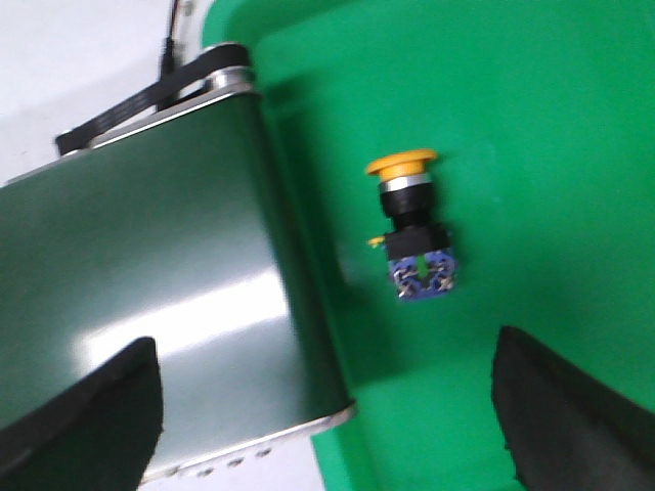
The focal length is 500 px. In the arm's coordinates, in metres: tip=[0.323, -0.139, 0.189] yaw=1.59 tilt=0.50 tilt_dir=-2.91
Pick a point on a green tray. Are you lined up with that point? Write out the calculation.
Green tray: pixel (530, 94)
Going straight down, the gripper lands at: (371, 328)
Gap right in the image ≈ 0.093 m
Gap up in the image ≈ 0.128 m
Image right, in the arm's axes = (cos(yaw), sin(yaw)) = (cos(1.59), sin(1.59)) = (-0.019, 1.000)
Image up, in the arm's axes = (-sin(yaw), cos(yaw)) = (-1.000, -0.019)
Move = gap right × image right + gap up × image up = 0.093 × (-0.019, 1.000) + 0.128 × (-1.000, -0.019) = (-0.130, 0.091) m
Goal = tip + move = (0.323, -0.139) + (-0.130, 0.091) = (0.193, -0.048) m
Distance to move = √((-0.130)² + 0.091²) = 0.159 m
Lined up (within 0.02 m)? 0.159 ≥ 0.02, so no
